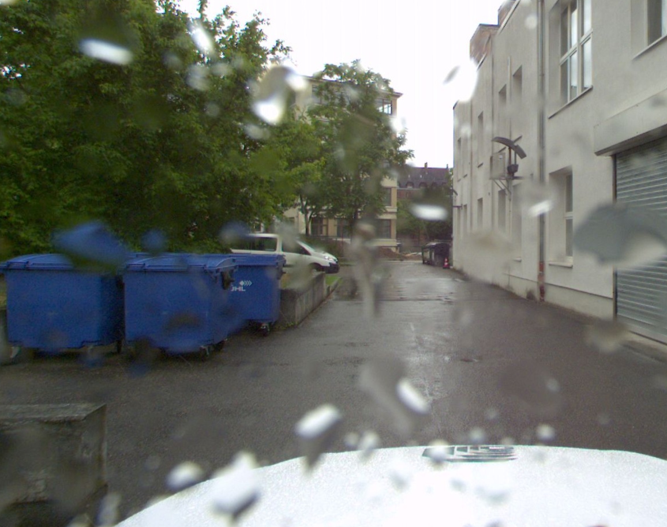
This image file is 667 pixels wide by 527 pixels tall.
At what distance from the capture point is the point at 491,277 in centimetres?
1963

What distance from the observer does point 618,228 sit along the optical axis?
30.6 ft

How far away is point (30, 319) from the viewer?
7860 mm

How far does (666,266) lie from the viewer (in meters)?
7.73

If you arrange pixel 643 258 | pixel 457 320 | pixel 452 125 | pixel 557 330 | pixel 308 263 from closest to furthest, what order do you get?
pixel 643 258
pixel 557 330
pixel 457 320
pixel 308 263
pixel 452 125

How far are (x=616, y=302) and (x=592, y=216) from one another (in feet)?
6.60

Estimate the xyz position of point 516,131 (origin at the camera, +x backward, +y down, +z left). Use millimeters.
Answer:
(-16742, -4115, -5815)

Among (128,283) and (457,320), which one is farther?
(457,320)

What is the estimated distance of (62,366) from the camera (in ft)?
25.7

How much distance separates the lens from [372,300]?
51.8ft

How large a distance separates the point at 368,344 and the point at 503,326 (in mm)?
2900

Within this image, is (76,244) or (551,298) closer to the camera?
(76,244)

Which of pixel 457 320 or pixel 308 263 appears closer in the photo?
pixel 457 320

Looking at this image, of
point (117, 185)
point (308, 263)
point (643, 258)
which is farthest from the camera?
point (308, 263)

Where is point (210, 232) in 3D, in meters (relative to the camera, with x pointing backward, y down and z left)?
(-15.07, -0.81, 2.87)

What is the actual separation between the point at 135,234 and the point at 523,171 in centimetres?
1000

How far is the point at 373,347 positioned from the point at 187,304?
8.54 feet

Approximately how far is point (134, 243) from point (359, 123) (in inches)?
1142

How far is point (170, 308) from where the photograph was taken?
774cm

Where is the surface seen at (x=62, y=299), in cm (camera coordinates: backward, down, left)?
(-786, 41, 318)

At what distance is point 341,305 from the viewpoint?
14510 millimetres

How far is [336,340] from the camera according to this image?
356 inches

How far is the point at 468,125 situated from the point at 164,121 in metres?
15.6
